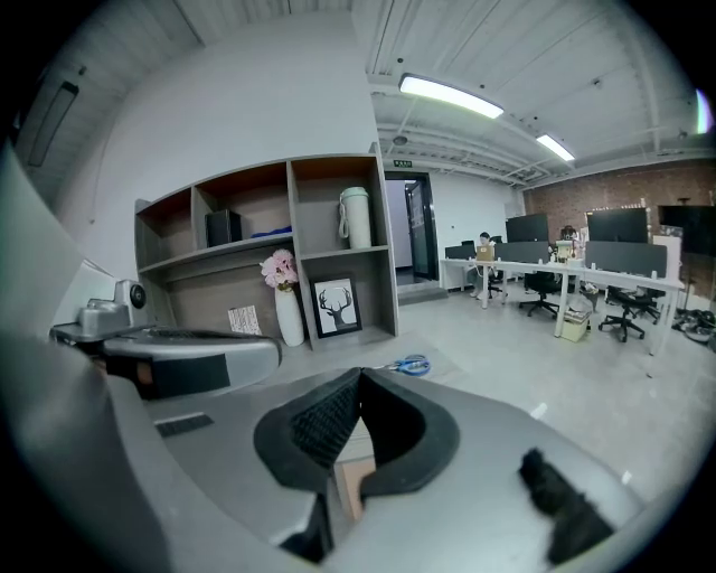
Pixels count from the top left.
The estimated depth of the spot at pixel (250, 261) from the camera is 0.503 metres.
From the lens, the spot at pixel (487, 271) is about 2.248 metres away.
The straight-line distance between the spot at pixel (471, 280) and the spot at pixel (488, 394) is 2.638 metres.
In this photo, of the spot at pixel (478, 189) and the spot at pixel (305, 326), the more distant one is the spot at pixel (478, 189).
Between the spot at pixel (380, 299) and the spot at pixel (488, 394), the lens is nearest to the spot at pixel (380, 299).
